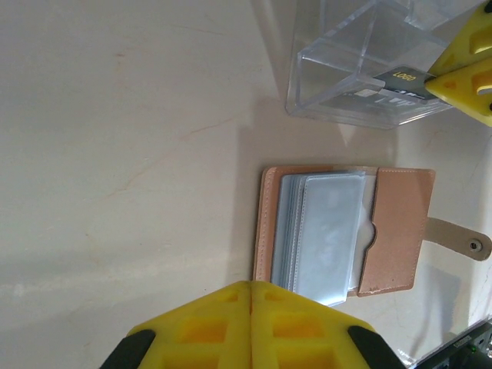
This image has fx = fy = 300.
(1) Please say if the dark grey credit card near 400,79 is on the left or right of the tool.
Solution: right
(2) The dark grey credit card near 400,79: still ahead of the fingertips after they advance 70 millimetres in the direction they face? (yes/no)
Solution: yes
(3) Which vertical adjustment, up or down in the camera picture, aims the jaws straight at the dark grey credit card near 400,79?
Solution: up
